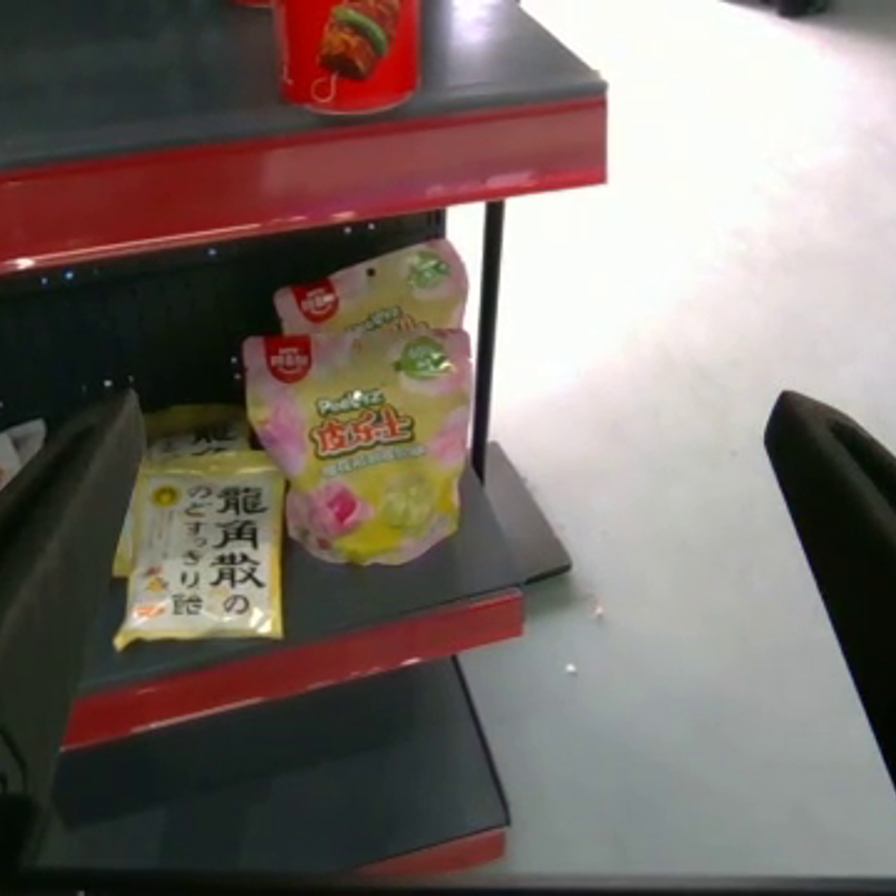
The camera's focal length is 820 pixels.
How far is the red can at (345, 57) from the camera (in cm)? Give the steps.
Physical size ≈ 6.0 cm
Edges: (282, 57), (419, 57)
Size in the image = 419 - 282 = 137 px
Distance from the camera = focal length · physical size / size in the image = 820 · 6.0 / 137 = 35.9 cm
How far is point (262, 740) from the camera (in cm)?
103.4
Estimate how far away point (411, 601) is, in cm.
68.7
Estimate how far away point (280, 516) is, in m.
0.725
